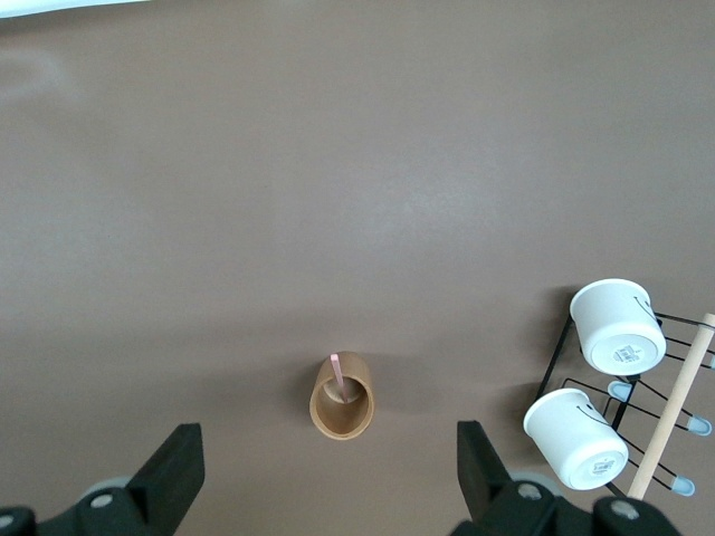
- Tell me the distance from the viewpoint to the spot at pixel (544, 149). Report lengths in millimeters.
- I'd estimate 632 millimeters.
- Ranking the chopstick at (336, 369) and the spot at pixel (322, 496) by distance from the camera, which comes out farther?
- The spot at pixel (322, 496) is the more distant one.
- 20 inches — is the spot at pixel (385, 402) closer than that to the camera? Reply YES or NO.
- NO.
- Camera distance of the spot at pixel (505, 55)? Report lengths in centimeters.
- Looks like 62.3 centimeters.
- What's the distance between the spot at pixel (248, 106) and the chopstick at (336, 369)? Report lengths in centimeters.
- 39.4 centimeters or so.
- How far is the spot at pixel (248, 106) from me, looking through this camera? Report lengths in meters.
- The depth is 0.625 meters.
